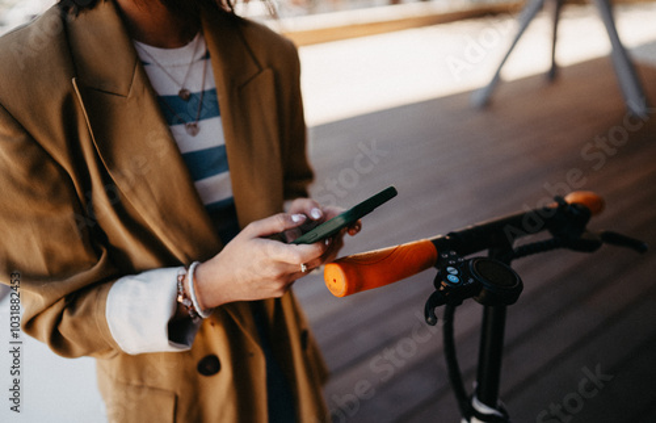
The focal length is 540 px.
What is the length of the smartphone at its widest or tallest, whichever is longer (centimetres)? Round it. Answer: About 12cm, I think.
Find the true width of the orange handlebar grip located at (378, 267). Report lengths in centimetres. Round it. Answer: roughly 4cm
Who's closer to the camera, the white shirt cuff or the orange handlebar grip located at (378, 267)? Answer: The orange handlebar grip is nearer the lens.
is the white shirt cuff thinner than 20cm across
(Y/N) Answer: Y
